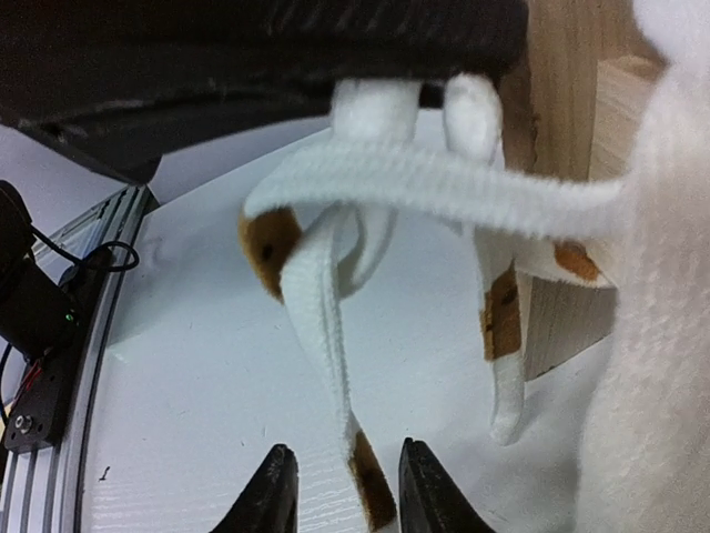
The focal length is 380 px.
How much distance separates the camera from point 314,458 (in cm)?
14.6

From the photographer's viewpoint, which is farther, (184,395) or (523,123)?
(184,395)

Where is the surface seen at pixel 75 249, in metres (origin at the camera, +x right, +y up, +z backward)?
(-0.316, 0.022, -0.367)

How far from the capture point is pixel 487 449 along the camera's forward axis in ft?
0.415

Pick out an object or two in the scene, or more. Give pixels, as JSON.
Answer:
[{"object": "cushion tie", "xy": [316, 300]}]

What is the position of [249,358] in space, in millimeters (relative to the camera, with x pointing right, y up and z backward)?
(-53, -48, -196)

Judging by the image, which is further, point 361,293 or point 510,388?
point 361,293

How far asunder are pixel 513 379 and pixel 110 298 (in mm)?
308

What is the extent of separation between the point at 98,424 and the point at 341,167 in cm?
24.6

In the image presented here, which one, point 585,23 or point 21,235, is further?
point 21,235

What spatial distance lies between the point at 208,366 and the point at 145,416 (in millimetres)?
50

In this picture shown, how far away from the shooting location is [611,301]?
0.122m

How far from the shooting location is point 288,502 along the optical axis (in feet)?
0.268

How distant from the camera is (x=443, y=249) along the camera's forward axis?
205 millimetres

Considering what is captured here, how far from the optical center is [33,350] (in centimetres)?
21.4

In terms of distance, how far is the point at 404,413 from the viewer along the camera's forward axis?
149 millimetres

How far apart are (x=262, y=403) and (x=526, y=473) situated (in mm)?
122

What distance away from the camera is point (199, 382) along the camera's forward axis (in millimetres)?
195
